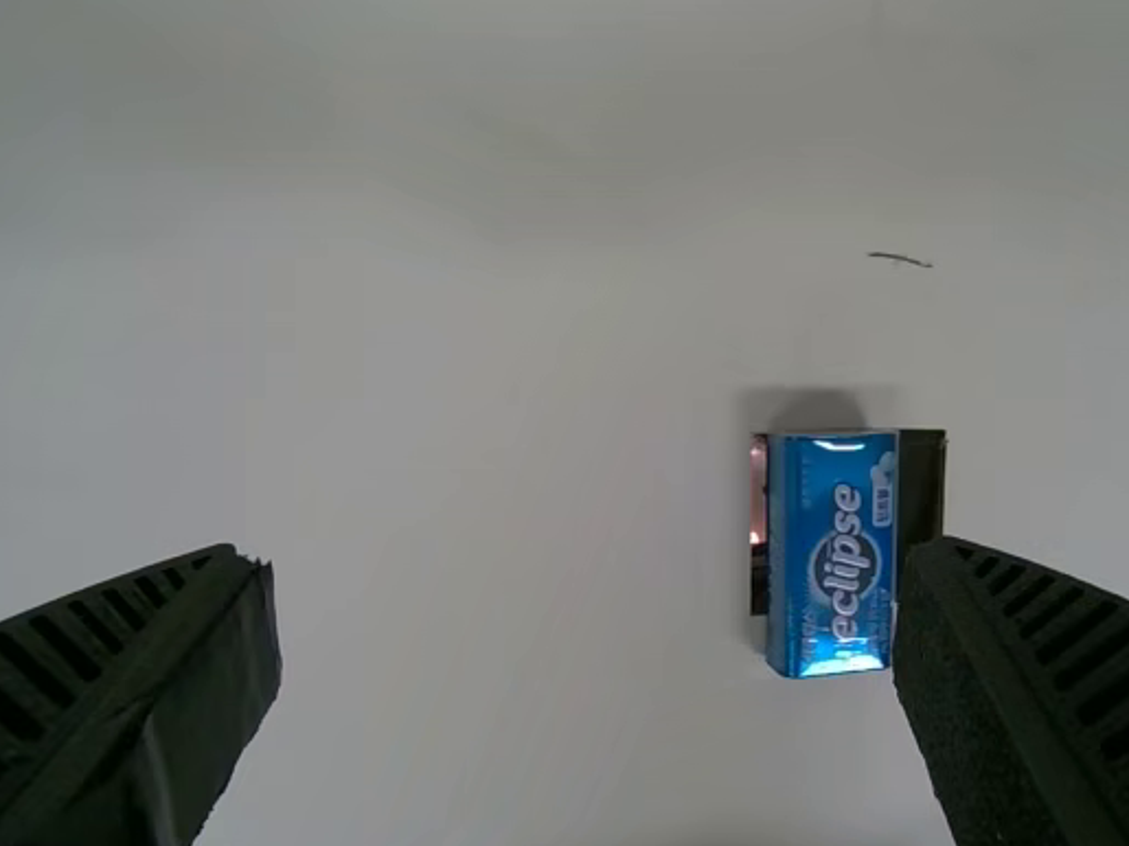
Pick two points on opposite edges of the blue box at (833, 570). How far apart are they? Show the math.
True span ≈ 7.6 cm
Endpoints: (833, 432), (833, 673)
Apparent span = 673 - 432 = 241 px
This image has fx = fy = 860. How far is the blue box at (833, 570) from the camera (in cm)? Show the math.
Distance = focal length * true span / apparent span = 860 * 7.6 / 241 = 27.1 cm
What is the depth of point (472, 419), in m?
0.256
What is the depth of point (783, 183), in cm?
27.0
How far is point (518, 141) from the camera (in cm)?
24.9
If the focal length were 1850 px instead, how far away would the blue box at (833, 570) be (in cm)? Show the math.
Distance = focal length * true span / apparent span = 1850 * 7.6 / 241 = 58.3 cm
